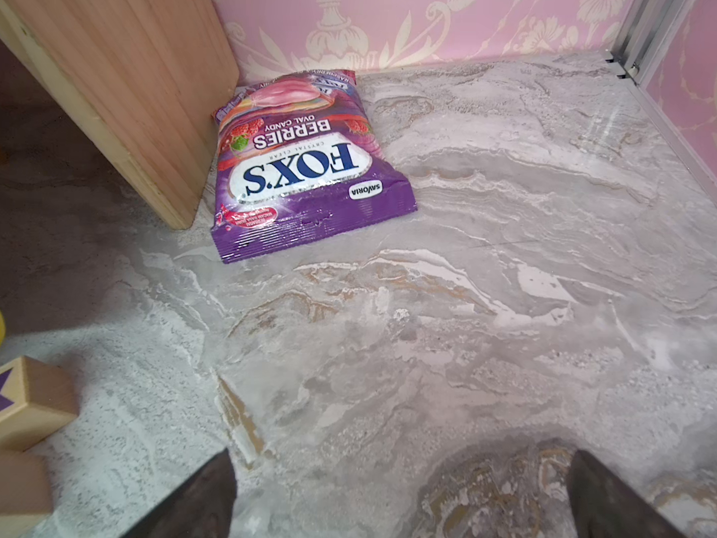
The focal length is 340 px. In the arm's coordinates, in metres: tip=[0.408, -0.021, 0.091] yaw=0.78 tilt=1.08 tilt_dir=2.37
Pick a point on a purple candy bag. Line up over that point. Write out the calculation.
Purple candy bag: at (300, 166)
Where the gripper would land: (403, 497)
Gap right in the image ≈ -0.067 m
Gap up in the image ≈ 0.175 m
Image right, in the arm's axes = (cos(yaw), sin(yaw)) = (cos(0.78), sin(0.78)) = (0.711, 0.703)
Image up, in the arm's axes = (-sin(yaw), cos(yaw)) = (-0.703, 0.711)
Move = gap right × image right + gap up × image up = -0.067 × (0.711, 0.703) + 0.175 × (-0.703, 0.711) = (-0.171, 0.077) m
Goal = tip + move = (0.408, -0.021) + (-0.171, 0.077) = (0.237, 0.056) m
Distance to move = √((-0.171)² + 0.077²) = 0.188 m
Lined up to begin with (within 0.02 m)? 0.188 ≥ 0.02, so no
